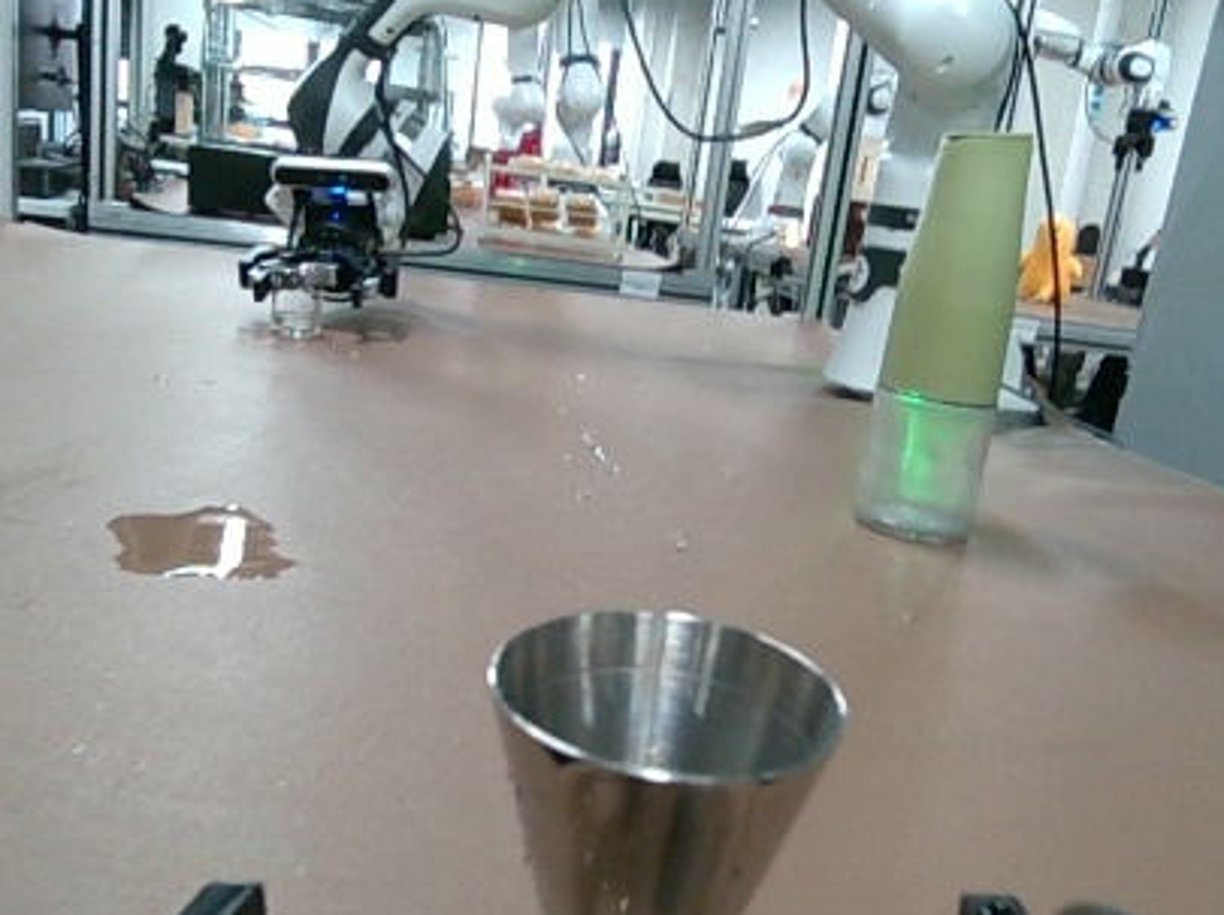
Query: If this photo is mirrored horizontally, which side of the puddle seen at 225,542 will the pale green bottle seen at 935,403 be on, left or right?
Result: left
Query: As a shutter curtain closes across the frame starting from the right, which is hidden last, the pale green bottle seen at 935,403 or the puddle?
Result: the puddle
